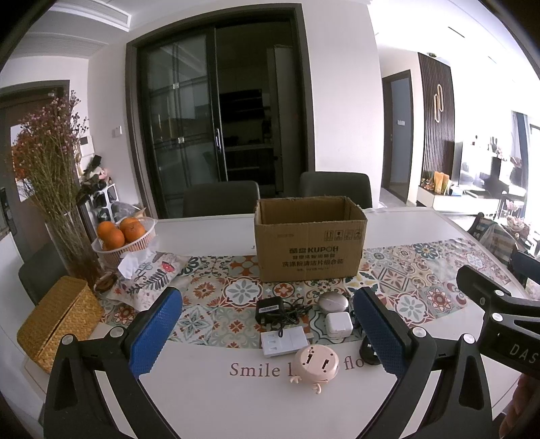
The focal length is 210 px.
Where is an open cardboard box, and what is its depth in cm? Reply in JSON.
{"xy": [309, 240], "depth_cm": 40.0}
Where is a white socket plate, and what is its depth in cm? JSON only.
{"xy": [285, 342], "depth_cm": 31.0}
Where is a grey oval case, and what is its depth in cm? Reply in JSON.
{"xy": [332, 301], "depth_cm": 36.4}
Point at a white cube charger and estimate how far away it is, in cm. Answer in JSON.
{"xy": [338, 324], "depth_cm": 31.6}
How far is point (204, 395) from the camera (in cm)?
23.6
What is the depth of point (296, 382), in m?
0.233
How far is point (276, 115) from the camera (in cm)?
159.0
